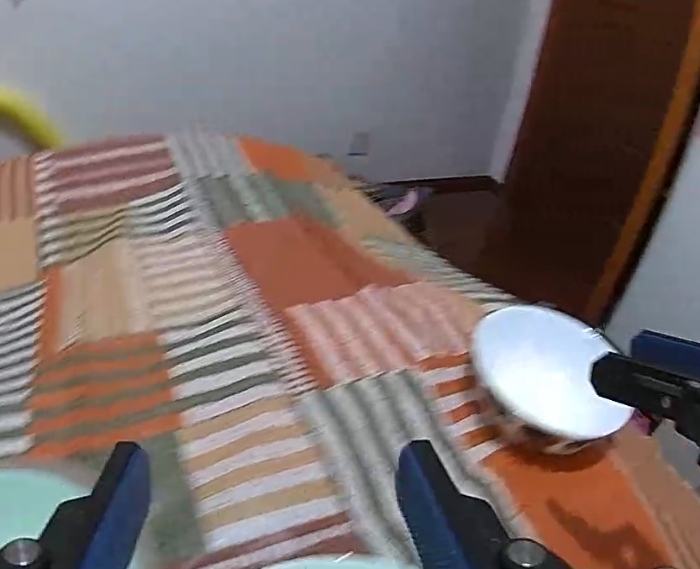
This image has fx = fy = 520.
Input: Please tell me the depth of point (x=467, y=210) as seen from the camera. Answer in a sentence.
Output: The estimated depth of point (x=467, y=210) from the camera is 2.26 metres.
Input: What's the range from the camera to point (x=381, y=63)? Tell me briefly.
Output: Point (x=381, y=63) is at a depth of 1.76 metres.
Input: For point (x=564, y=190) and point (x=150, y=366), whose distance to the camera is larger? Answer in a sentence.
Output: Between point (x=564, y=190) and point (x=150, y=366), the more distant from the lens is point (x=564, y=190).
Input: For this image, determine the depth of point (x=233, y=30). Answer in a sentence.
Output: From the viewpoint of this photo, point (x=233, y=30) is 1.38 metres away.
Input: How far is point (x=550, y=397) from where the picture was taken? Answer in a sentence.
Output: The distance from the camera to point (x=550, y=397) comes out to 0.41 metres.
Input: Camera distance of point (x=254, y=81)? Tell me briefly.
Output: The depth of point (x=254, y=81) is 1.52 metres.
Input: If you stretched a string from point (x=150, y=366) straight to point (x=233, y=30), how long would it be? Answer in a sentence.
Output: In the real scene, point (x=150, y=366) and point (x=233, y=30) are separated by 1.32 metres, point to point.
Input: I'm wondering how far point (x=381, y=63) is from point (x=550, y=397). Tell me briefly.
Output: Going straight from point (x=550, y=397) to point (x=381, y=63) covers 1.62 metres.
